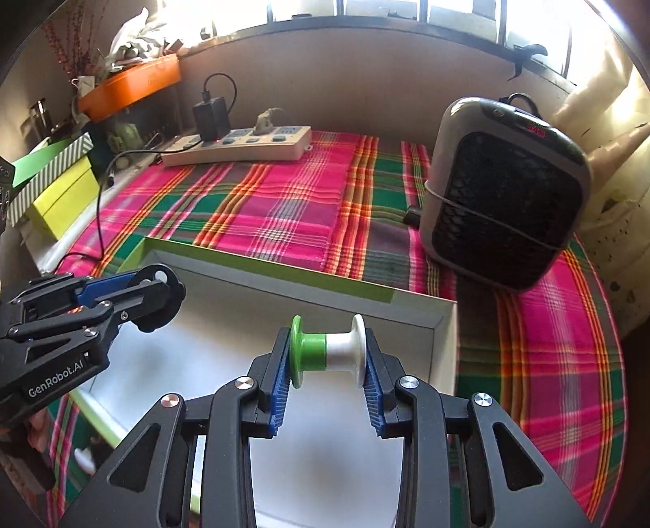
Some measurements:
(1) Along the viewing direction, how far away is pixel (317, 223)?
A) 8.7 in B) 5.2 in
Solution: A
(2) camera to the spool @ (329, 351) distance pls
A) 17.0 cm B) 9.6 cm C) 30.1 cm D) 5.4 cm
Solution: B
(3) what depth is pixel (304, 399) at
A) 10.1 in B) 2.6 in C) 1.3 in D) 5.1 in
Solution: D
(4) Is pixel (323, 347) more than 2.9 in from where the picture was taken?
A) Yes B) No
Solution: A
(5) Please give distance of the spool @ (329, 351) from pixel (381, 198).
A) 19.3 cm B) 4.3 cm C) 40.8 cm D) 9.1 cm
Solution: A
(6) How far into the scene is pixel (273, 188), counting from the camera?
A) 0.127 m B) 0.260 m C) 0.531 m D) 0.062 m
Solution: B
